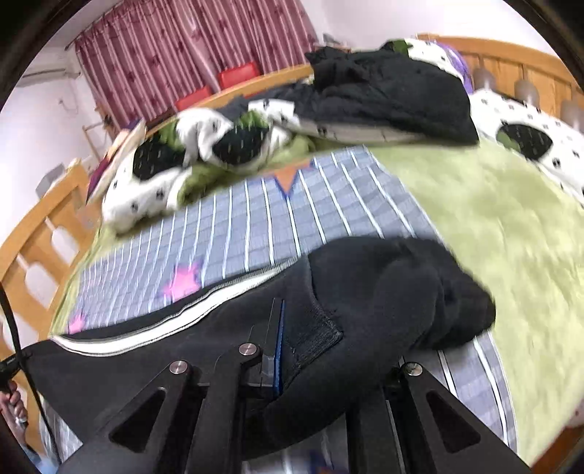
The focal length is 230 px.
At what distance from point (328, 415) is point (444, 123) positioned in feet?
2.055

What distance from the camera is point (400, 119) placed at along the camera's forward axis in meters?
0.449

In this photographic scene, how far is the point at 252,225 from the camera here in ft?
1.390

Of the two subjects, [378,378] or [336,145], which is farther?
[336,145]

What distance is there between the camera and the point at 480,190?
311 millimetres

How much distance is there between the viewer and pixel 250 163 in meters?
0.576

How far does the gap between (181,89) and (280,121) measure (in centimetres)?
189.5

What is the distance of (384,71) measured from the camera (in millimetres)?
467

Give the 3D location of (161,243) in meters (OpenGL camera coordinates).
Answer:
(-0.338, 0.013, -0.492)

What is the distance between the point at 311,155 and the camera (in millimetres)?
580

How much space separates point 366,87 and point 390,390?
0.654 metres

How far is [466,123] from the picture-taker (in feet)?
1.295

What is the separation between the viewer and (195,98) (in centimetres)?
159.4

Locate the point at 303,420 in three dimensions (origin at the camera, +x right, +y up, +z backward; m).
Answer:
(0.003, -0.061, -0.062)

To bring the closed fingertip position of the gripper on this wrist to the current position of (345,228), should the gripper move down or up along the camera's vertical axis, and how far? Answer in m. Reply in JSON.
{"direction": "up", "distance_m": 0.068}

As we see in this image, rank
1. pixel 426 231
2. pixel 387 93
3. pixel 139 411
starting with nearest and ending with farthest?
pixel 139 411 < pixel 426 231 < pixel 387 93

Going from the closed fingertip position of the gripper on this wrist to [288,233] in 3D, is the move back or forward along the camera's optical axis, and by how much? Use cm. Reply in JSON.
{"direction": "forward", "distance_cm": 24.7}

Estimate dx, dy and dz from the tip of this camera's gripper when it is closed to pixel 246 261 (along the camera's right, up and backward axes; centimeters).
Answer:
(-8.1, 1.5, -22.8)

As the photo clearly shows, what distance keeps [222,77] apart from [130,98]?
1036 millimetres

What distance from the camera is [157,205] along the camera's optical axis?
0.549m

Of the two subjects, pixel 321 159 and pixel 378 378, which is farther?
pixel 321 159

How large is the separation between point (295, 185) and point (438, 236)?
0.292 m

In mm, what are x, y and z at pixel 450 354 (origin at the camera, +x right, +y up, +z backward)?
(153, -105, -165)

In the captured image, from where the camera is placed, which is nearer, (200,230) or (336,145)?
(200,230)

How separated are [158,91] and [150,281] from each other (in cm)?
221.6

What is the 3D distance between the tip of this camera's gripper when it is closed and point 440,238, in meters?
0.242

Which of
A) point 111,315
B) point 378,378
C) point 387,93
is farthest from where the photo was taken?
point 387,93
